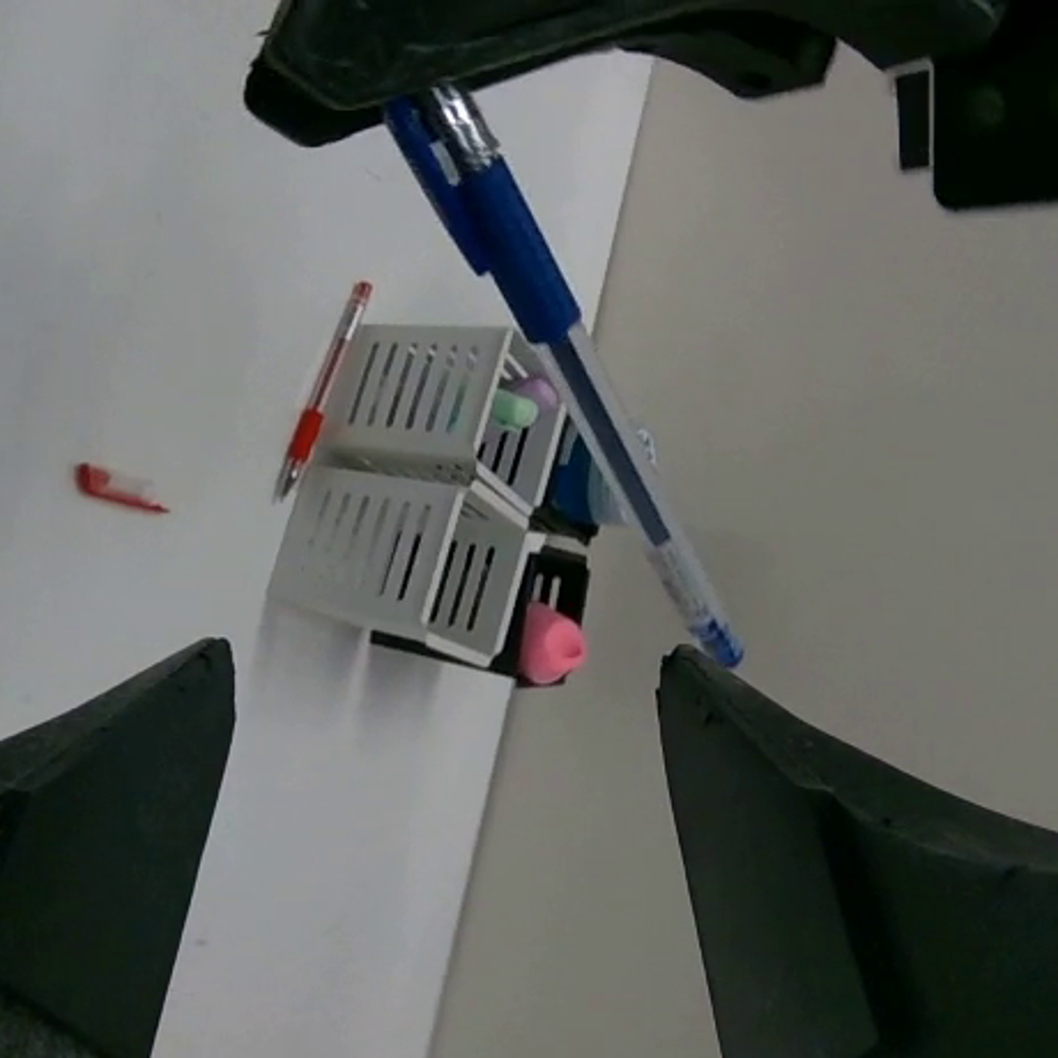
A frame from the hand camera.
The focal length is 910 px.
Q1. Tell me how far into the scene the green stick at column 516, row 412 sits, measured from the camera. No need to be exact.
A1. About 46 centimetres from the camera.

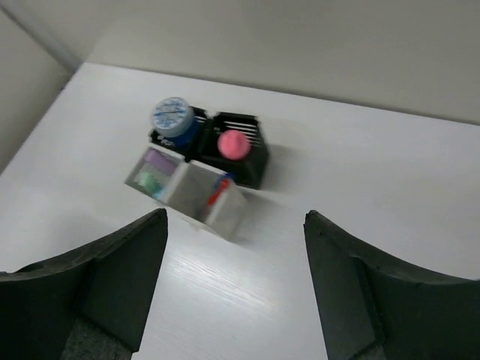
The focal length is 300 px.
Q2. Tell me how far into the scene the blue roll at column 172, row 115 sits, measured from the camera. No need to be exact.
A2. About 45 centimetres from the camera.

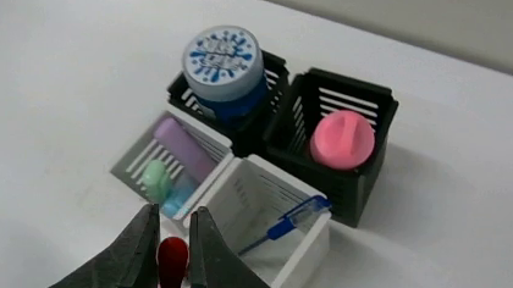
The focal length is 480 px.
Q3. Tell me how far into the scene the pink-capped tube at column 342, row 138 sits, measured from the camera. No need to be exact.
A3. About 34 centimetres from the camera.

